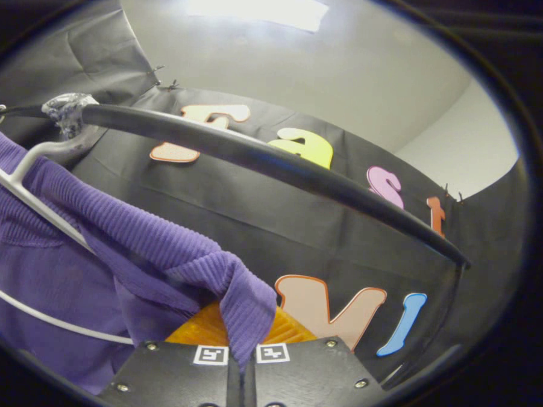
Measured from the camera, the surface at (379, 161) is 29.5 inches away.
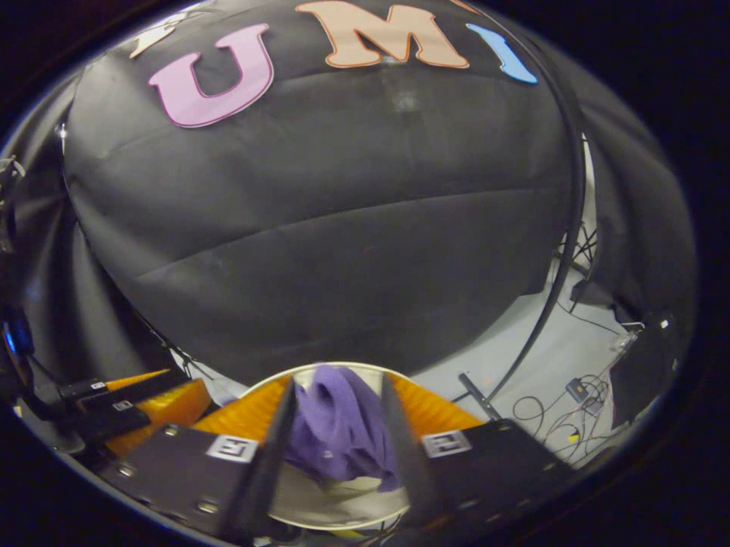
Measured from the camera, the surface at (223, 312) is 19.6 inches away.
